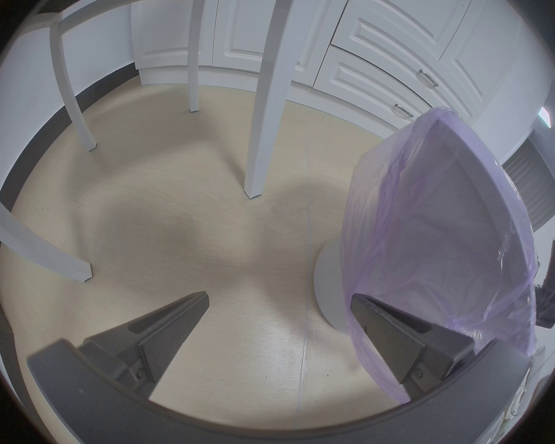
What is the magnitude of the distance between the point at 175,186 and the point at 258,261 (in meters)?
0.209

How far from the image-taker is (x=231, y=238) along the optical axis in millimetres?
244

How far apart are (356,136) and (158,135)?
676mm

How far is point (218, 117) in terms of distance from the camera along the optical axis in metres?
0.394

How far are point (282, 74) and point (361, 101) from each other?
2.030 ft

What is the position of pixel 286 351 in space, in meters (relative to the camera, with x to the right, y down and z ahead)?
(0.013, 0.183, 0.185)

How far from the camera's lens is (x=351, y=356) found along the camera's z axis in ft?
0.641

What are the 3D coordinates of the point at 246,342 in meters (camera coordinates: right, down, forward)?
(-0.042, 0.163, 0.180)

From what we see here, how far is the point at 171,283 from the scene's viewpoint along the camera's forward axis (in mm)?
190

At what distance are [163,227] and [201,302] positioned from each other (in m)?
0.198

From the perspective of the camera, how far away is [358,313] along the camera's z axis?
0.269 feet

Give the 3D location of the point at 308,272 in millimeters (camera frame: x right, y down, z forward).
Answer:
(51, 83, 249)

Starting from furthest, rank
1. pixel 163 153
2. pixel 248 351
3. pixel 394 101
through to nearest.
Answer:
pixel 394 101
pixel 163 153
pixel 248 351

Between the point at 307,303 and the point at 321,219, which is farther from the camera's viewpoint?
the point at 321,219

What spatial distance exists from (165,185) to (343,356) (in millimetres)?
429

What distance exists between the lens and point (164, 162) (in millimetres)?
279

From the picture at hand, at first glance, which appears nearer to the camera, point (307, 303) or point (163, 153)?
point (307, 303)

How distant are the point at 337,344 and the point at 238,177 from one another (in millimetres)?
346

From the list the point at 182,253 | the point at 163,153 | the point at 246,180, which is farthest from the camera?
the point at 163,153

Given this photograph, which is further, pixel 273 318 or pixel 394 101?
pixel 394 101

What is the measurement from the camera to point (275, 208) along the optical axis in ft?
0.950

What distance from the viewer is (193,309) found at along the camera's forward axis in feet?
0.251

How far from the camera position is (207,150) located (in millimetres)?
319
